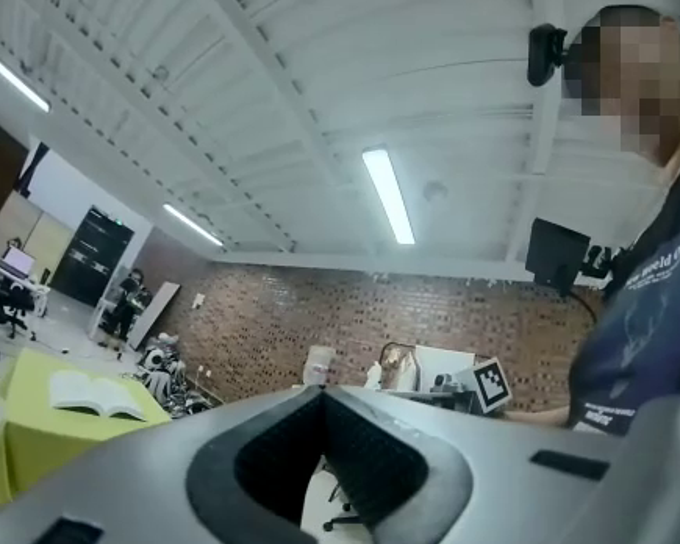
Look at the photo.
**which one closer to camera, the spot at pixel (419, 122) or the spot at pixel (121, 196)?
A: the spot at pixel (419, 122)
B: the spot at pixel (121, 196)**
A: the spot at pixel (419, 122)

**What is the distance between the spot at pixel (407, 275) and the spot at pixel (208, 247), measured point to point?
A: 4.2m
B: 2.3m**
A: 4.2m

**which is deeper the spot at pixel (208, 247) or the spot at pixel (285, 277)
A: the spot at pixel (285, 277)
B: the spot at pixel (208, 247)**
B: the spot at pixel (208, 247)

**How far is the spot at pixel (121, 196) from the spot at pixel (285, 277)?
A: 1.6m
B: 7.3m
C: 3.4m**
C: 3.4m

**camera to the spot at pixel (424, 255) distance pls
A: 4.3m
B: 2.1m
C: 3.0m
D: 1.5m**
C: 3.0m

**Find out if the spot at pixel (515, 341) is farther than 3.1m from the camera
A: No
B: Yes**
A: No

